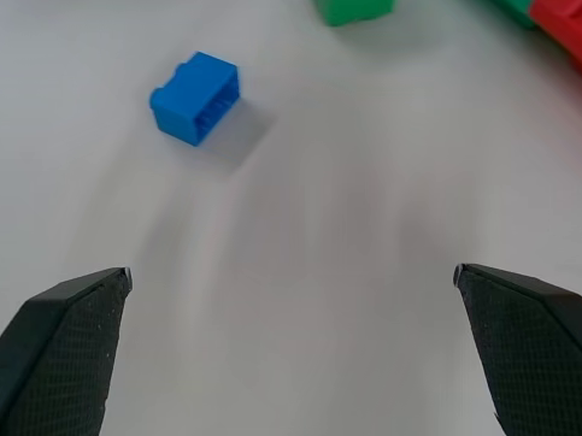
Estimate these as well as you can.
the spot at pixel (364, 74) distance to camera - 7.9 in.
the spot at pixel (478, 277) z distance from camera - 3.7 in.
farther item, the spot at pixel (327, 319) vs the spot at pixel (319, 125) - The spot at pixel (319, 125).
